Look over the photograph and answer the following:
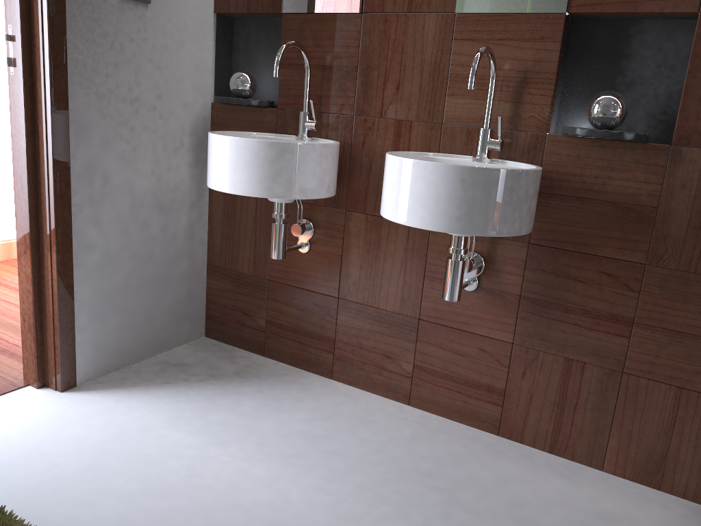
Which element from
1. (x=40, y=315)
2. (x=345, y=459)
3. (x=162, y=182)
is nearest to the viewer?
(x=345, y=459)

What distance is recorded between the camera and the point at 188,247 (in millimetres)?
2358

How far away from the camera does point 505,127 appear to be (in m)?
1.77

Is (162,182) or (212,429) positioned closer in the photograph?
(212,429)

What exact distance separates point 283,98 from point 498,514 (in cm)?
149

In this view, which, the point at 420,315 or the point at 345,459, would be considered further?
the point at 420,315

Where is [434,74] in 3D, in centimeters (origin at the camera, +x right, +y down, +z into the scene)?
(26, -57, 185)

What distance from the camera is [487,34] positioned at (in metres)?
1.75

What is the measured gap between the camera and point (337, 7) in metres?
1.97

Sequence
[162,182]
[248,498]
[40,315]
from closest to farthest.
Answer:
[248,498] → [40,315] → [162,182]

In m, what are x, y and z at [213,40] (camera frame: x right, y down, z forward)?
(-0.51, -0.83, 2.26)

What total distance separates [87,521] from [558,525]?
1.14 meters

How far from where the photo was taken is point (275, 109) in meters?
2.17

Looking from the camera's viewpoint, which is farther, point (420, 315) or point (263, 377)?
point (263, 377)

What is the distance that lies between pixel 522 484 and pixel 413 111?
115 centimetres

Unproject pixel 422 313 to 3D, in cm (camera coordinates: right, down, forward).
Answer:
(24, 17, 201)

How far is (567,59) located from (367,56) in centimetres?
61

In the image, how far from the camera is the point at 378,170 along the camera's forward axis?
200cm

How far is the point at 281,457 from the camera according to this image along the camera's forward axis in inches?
68.0

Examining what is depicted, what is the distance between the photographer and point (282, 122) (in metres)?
2.16

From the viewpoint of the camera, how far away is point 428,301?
199 centimetres

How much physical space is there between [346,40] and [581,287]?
3.51ft

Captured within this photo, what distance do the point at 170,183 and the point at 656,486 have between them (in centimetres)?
185
